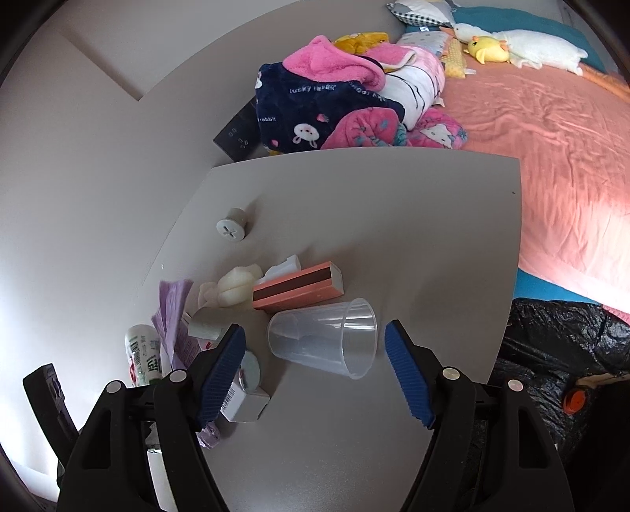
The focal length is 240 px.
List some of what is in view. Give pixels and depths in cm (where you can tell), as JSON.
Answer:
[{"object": "clear plastic cup", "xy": [326, 338]}, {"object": "pink box", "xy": [299, 289], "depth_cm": 15.8}, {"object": "bed", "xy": [551, 157]}, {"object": "grey table", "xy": [433, 220], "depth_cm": 15.1}, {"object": "black trash bag", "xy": [558, 347]}, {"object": "small white carton", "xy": [246, 401], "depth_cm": 13.6}]

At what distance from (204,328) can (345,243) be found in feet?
0.409

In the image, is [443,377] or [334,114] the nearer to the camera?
[443,377]

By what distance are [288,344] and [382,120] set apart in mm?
315

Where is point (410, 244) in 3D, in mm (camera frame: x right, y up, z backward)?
(64, 14, -153)

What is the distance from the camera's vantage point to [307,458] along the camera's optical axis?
120 mm

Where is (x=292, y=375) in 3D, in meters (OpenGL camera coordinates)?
(-0.015, -0.076, -0.154)

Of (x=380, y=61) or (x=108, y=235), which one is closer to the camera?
(x=108, y=235)

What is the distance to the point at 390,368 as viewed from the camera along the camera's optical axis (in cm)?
12.6

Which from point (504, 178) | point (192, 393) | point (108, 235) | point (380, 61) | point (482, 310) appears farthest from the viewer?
point (380, 61)

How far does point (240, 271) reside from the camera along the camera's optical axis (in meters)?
0.190

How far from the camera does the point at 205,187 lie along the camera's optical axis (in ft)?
1.301

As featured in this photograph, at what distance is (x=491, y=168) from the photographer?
141 mm

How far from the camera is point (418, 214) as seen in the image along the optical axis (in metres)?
0.160

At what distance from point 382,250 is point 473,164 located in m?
0.106

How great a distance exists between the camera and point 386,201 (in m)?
0.178

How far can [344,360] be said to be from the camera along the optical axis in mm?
131

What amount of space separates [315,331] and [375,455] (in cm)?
8.7
